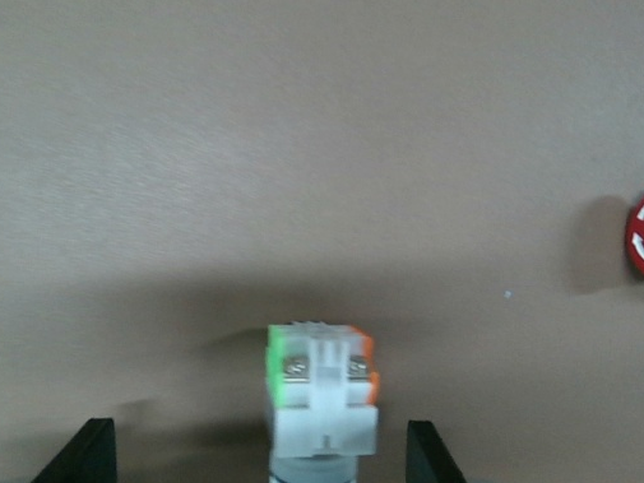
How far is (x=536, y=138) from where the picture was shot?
19.5 cm

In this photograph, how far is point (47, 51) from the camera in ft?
0.52

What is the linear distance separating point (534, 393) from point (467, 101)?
11.7 cm

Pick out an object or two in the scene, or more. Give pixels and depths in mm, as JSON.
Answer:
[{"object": "whitish-grey green-faced button", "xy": [322, 423], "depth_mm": 141}]

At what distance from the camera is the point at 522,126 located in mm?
193

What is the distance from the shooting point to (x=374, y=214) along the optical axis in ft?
0.60

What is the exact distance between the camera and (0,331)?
0.16m

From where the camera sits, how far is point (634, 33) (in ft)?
0.66

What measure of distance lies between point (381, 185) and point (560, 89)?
8.1cm

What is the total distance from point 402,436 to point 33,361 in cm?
13.4

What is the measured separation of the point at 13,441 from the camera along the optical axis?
0.521ft

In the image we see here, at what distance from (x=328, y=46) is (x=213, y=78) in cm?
4.3

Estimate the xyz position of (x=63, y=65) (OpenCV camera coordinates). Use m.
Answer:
(-0.086, -0.058, 0.159)

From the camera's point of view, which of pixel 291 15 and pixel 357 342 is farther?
pixel 291 15

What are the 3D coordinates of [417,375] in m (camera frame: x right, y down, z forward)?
(0.036, 0.050, 0.188)

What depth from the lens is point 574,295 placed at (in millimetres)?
200

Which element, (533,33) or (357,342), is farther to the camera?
(533,33)
